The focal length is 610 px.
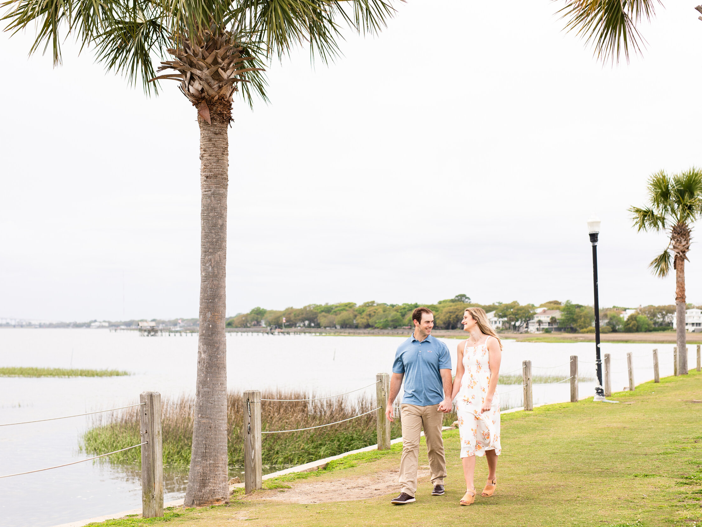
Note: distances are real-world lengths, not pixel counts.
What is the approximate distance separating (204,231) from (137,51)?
3239 millimetres

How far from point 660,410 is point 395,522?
31.9 feet

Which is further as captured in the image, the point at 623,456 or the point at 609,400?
the point at 609,400

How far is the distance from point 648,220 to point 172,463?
61.3 ft

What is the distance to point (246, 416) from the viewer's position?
25.1 feet

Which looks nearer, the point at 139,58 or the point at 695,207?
the point at 139,58

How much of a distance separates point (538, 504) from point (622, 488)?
118 cm

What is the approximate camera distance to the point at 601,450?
8815mm

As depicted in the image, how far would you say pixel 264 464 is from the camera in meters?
13.0

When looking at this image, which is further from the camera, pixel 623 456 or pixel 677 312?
pixel 677 312

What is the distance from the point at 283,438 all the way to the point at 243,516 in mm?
7490

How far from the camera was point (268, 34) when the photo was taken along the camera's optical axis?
715cm

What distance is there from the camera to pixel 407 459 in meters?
6.35

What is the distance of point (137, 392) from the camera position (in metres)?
29.8

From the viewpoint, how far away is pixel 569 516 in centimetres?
548

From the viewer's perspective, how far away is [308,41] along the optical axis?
7.01 meters

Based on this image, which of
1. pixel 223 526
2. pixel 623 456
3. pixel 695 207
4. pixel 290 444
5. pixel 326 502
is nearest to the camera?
pixel 223 526

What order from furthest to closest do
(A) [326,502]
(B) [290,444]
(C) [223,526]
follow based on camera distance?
1. (B) [290,444]
2. (A) [326,502]
3. (C) [223,526]

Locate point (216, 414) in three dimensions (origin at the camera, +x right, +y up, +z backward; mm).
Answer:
(-1568, -1763, -7170)

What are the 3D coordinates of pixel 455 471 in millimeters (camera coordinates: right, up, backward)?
(1383, -2747, -8134)

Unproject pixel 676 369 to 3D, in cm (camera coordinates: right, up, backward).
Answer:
(1269, -413, -2396)

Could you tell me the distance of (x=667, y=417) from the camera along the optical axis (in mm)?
11911

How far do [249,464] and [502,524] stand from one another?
344cm
